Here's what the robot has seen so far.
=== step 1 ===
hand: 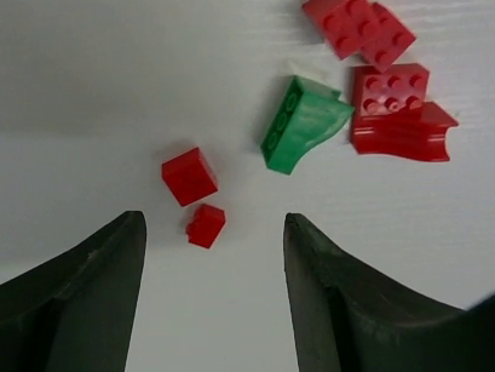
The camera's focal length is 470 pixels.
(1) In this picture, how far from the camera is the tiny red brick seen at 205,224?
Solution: 7.5 inches
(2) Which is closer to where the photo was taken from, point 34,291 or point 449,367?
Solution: Point 449,367
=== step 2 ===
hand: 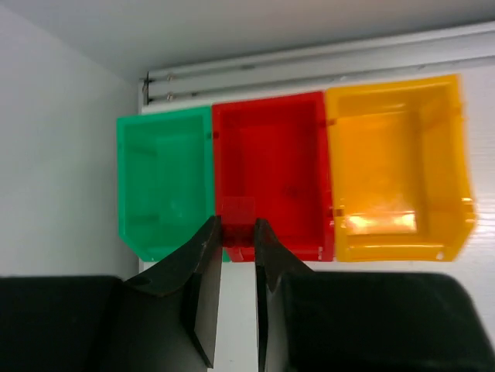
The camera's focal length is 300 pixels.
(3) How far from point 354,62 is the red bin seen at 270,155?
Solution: 6.3 inches
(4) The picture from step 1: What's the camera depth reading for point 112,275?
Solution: 4.4 inches
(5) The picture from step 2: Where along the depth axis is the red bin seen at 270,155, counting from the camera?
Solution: 15.1 inches
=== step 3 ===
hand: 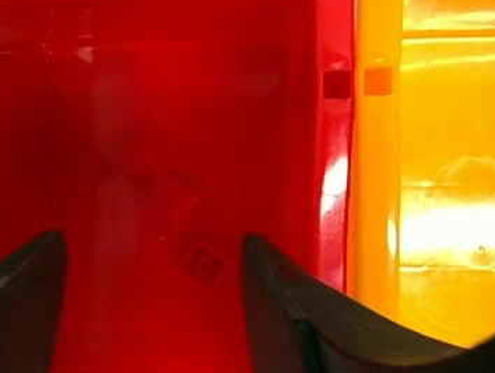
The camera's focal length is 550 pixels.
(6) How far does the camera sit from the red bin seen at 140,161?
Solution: 8.6 inches
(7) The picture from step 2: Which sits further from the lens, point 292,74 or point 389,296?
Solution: Point 292,74
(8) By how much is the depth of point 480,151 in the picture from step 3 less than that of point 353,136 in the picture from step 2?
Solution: 5.7 inches
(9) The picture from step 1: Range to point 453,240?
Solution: 8.8 inches
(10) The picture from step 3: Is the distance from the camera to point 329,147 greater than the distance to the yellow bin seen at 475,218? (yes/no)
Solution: No
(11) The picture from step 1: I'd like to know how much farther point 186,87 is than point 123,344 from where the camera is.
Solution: 1.7 inches
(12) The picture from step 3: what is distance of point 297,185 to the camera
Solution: 6.7 inches
